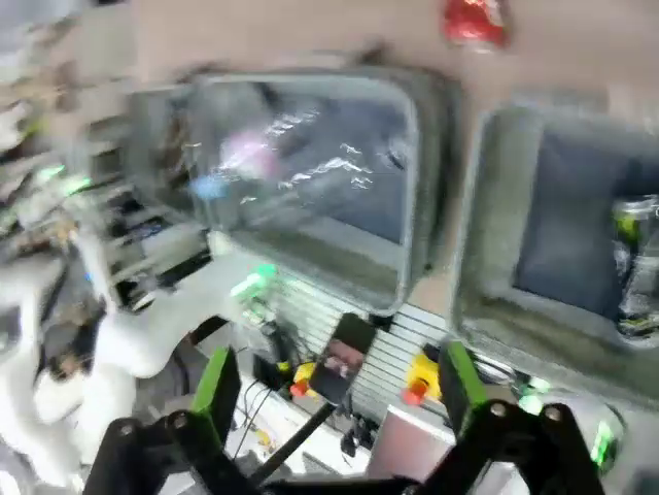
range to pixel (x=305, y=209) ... 48.5 centimeters
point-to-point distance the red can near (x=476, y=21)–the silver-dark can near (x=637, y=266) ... 25.1 centimeters
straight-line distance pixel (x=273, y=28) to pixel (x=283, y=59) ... 4.5 centimeters
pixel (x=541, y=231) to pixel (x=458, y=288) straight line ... 9.5 centimeters
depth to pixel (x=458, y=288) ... 31.3 centimeters
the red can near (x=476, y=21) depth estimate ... 23.7 centimeters
